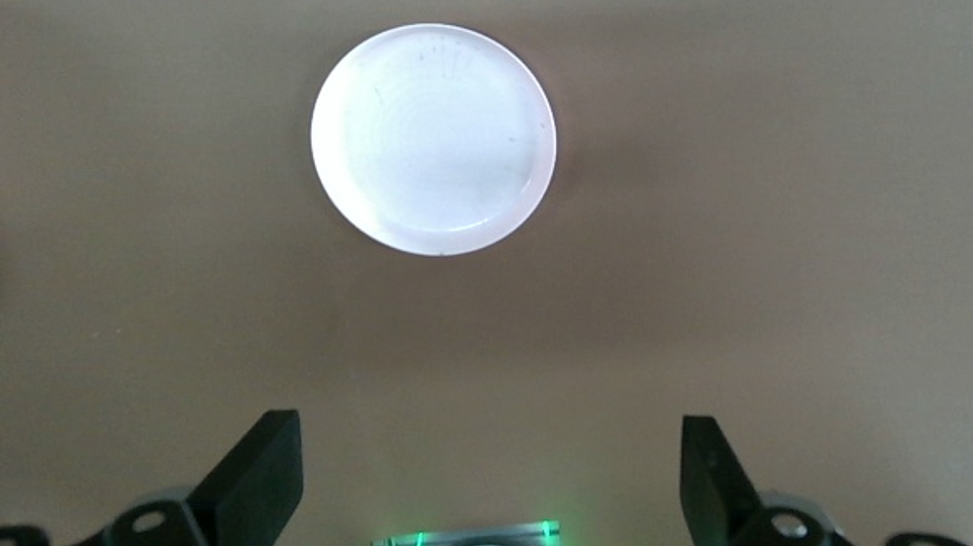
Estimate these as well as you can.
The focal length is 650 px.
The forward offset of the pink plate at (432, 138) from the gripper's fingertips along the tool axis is 0.356 meters.
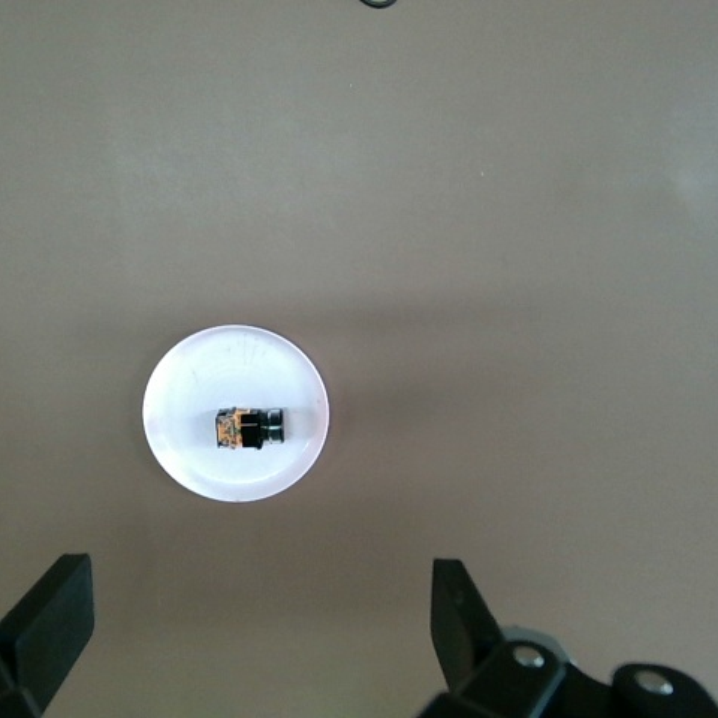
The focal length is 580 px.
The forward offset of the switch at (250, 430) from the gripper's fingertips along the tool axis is 0.402 meters.
